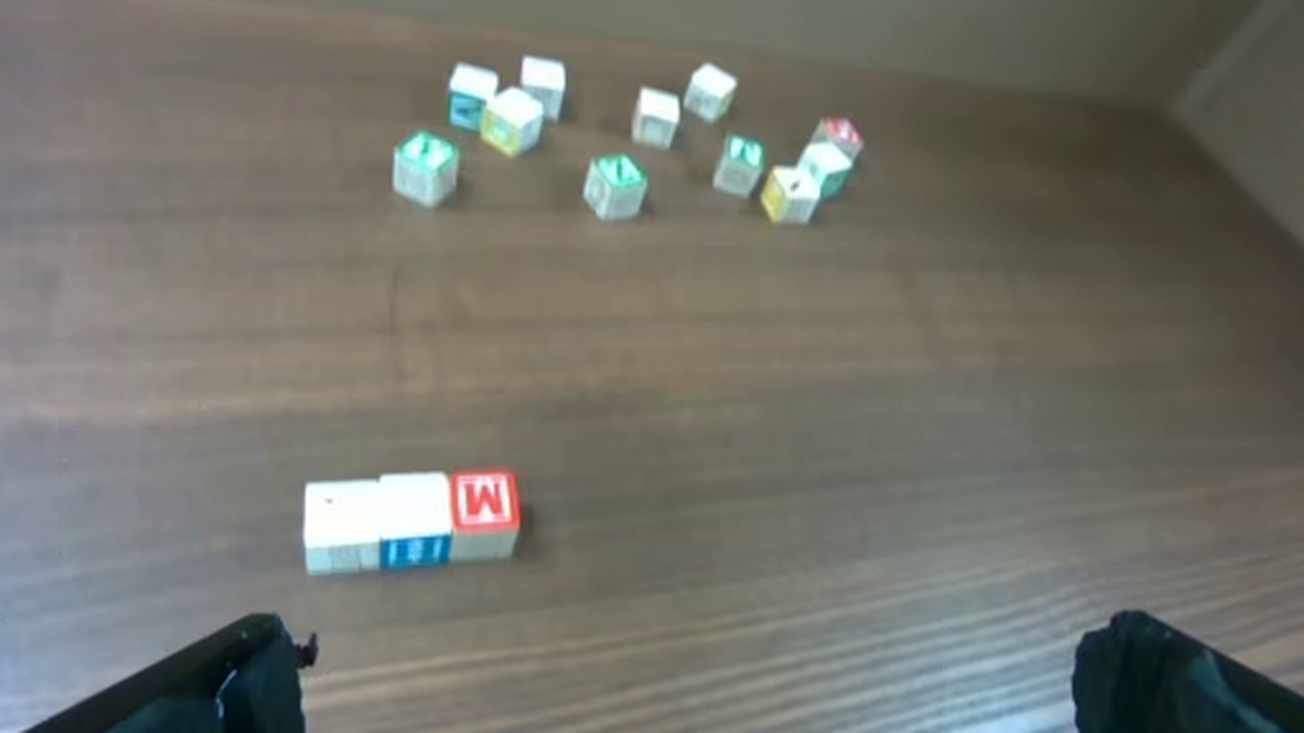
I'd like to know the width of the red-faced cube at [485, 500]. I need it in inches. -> 1.1
